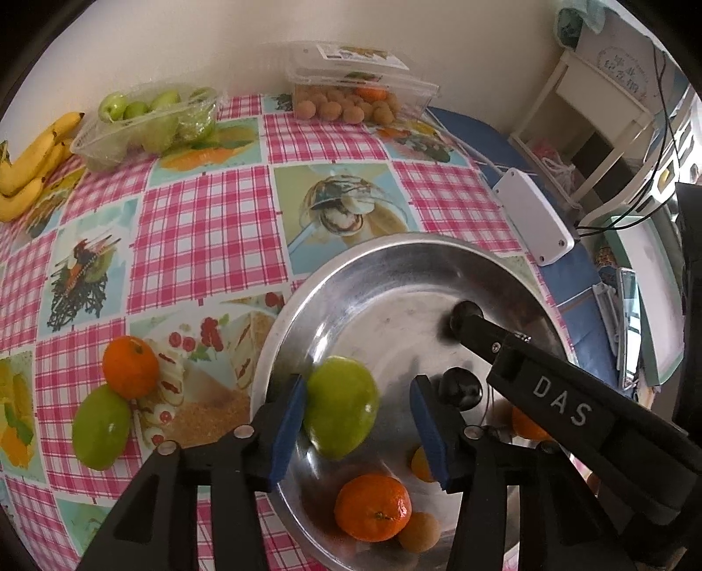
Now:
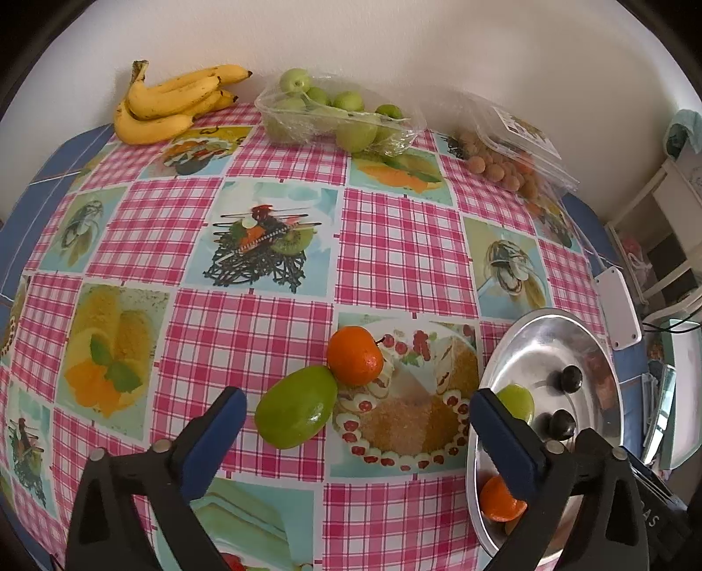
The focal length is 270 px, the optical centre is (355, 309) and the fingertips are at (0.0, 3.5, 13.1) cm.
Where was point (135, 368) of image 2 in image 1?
[28, 422]
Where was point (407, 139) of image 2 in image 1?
[202, 114]
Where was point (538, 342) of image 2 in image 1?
[392, 284]
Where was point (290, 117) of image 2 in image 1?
[95, 147]
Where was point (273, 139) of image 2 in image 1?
[94, 171]
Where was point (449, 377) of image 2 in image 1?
[251, 365]
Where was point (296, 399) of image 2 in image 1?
[90, 423]
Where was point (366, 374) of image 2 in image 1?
[125, 384]
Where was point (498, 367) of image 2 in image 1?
[308, 335]
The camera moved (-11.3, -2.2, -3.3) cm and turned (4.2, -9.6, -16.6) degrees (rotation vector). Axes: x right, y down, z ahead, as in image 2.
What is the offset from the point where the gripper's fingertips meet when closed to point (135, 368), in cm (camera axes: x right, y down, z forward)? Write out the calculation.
Same point in image 1: (28, 422)
Lens distortion: too large to triangulate
Depth ≈ 14.3 cm
Right of the camera ≈ -15.8 cm
Down from the camera ≈ 4.3 cm
Offset = (right, down, depth) - fingertips = (-15.8, 4.3, 14.3) - (0.0, 3.5, 13.1) = (-15.8, 0.8, 1.2) cm
If I closed now, would that point be between the fingertips? no
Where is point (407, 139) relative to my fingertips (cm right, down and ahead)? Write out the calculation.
Same point in image 1: (202, 114)
Lens distortion: too large to triangulate
Depth ≈ 23.9 cm
Right of the camera ≈ 5.4 cm
Down from the camera ≈ -17.9 cm
Offset = (right, down, depth) - fingertips = (5.4, -17.9, 23.9) - (0.0, 3.5, 13.1) = (5.4, -21.4, 10.8) cm
If I closed now, would that point be between the fingertips? no
